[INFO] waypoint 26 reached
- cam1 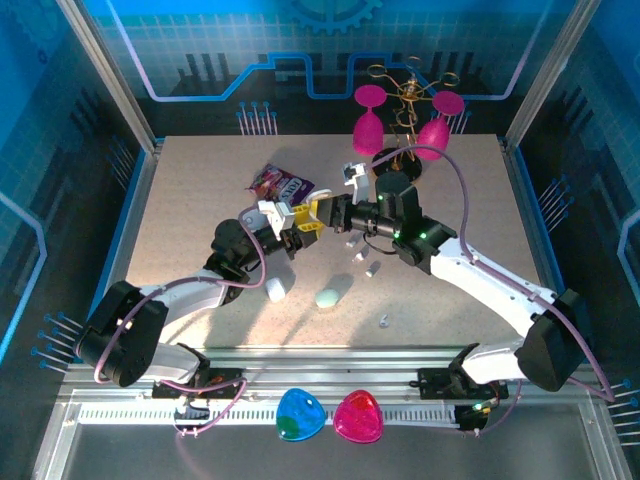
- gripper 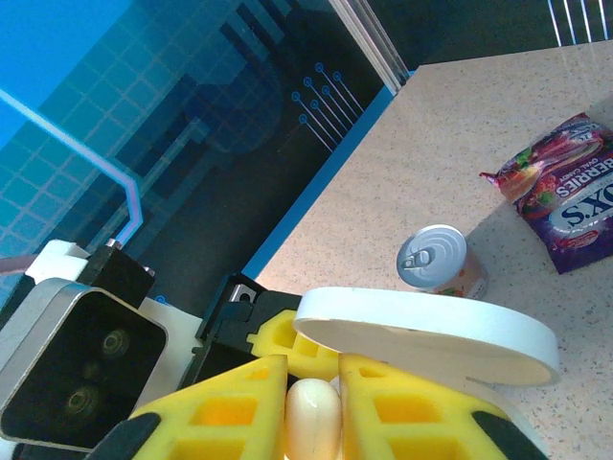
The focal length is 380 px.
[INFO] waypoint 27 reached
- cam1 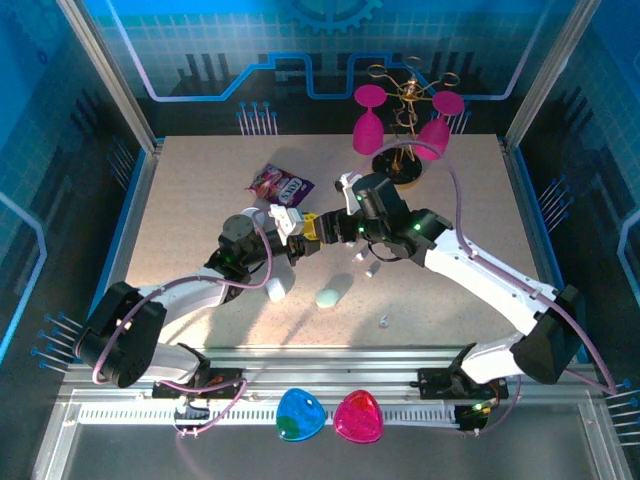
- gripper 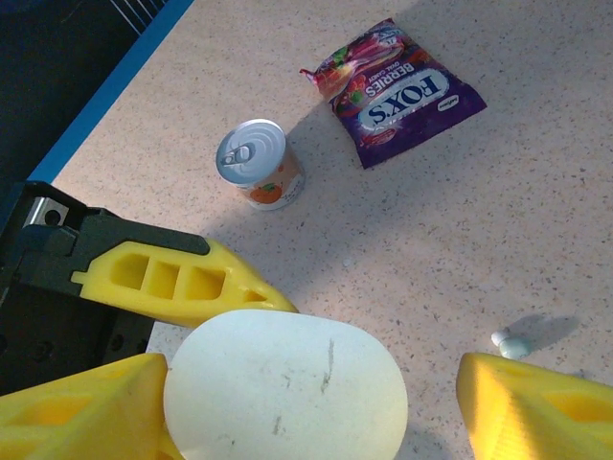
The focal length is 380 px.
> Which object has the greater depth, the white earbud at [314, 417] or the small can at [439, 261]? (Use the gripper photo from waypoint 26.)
the small can
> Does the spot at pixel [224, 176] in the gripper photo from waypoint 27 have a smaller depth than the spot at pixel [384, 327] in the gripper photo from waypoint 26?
no
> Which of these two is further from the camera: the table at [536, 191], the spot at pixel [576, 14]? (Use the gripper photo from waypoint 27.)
the spot at pixel [576, 14]
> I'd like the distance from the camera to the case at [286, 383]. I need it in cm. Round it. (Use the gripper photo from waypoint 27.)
9 centimeters
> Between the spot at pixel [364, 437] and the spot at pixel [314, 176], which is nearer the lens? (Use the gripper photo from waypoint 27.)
the spot at pixel [364, 437]
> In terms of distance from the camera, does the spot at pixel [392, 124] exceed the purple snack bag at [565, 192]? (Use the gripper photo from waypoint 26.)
yes
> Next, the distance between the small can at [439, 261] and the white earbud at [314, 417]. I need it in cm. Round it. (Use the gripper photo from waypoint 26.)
32 centimeters
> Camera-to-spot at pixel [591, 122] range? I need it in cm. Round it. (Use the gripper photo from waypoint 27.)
34 centimeters
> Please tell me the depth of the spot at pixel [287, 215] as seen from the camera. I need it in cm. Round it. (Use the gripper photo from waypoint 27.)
40 centimeters
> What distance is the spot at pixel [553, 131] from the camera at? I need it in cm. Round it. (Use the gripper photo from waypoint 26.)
40 centimeters
